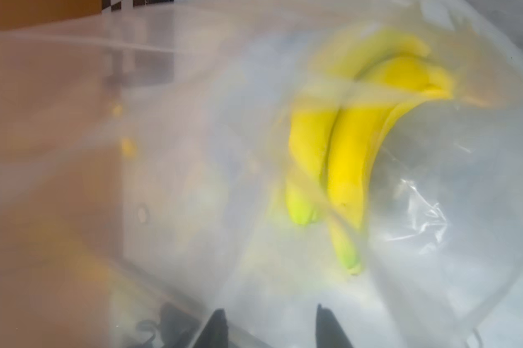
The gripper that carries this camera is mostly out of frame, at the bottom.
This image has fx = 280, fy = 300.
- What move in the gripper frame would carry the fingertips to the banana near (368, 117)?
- Right by 7.5 centimetres, up by 2.0 centimetres and forward by 15.5 centimetres
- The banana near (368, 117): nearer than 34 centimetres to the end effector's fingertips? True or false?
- True
